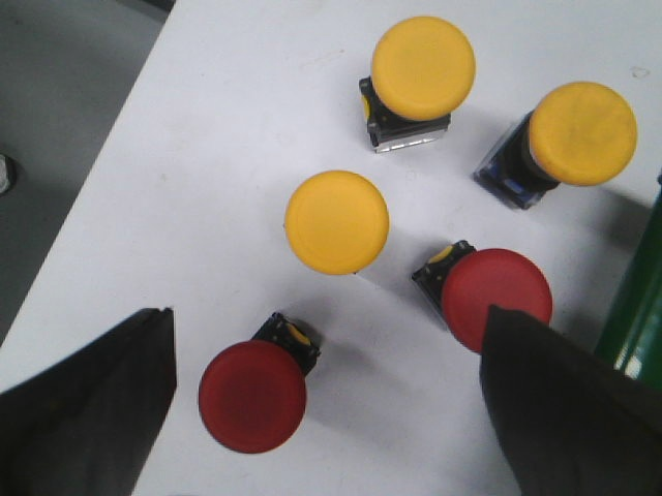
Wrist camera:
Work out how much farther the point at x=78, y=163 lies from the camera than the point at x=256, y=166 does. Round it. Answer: Something like 75 centimetres.
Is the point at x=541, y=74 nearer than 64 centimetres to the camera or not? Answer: Yes.
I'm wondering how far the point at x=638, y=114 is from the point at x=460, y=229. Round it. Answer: Around 11 centimetres.
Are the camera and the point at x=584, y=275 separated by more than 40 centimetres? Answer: No.
